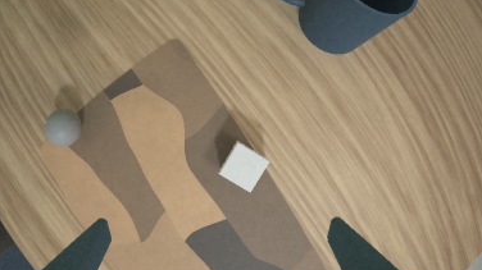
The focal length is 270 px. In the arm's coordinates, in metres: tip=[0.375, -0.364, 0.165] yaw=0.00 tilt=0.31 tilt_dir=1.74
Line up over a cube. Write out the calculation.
Cube: at (244, 166)
Going straight down, the gripper lands at: (227, 172)
Offset right in the image ≈ 0.015 m
Offset up in the image ≈ 0.005 m
Image right, in the arm's axes = (cos(yaw), sin(yaw)) = (cos(0.00), sin(0.00)) = (1.000, 0.000)
Image up, in the arm's axes = (-sin(yaw), cos(yaw)) = (0.000, 1.000)
Move = offset right × image right + offset up × image up = 0.015 × (1.000, 0.000) + 0.005 × (0.000, 1.000) = (0.015, 0.005) m
Target = tip + move = (0.375, -0.364) + (0.015, 0.005) = (0.390, -0.359) m
Distance to move = √(0.015² + 0.005²) = 0.016 m
Lined up before moving (within 0.02 m)? 0.016 < 0.02, so yes
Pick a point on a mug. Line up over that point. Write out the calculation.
Mug: at (337, 8)
Going straight down, the gripper lands at: (227, 172)
Offset right in the image ≈ 0.090 m
Offset up in the image ≈ 0.140 m
Image right, in the arm's axes = (cos(yaw), sin(yaw)) = (cos(0.00), sin(0.00)) = (1.000, 0.000)
Image up, in the arm's axes = (-sin(yaw), cos(yaw)) = (0.000, 1.000)
Move = offset right × image right + offset up × image up = 0.090 × (1.000, 0.000) + 0.140 × (0.000, 1.000) = (0.090, 0.140) m
Target = tip + move = (0.375, -0.364) + (0.090, 0.140) = (0.465, -0.224) m
Distance to move = √(0.090² + 0.140²) = 0.166 m
Lined up before moving (within 0.02 m)? 0.166 ≥ 0.02, so no
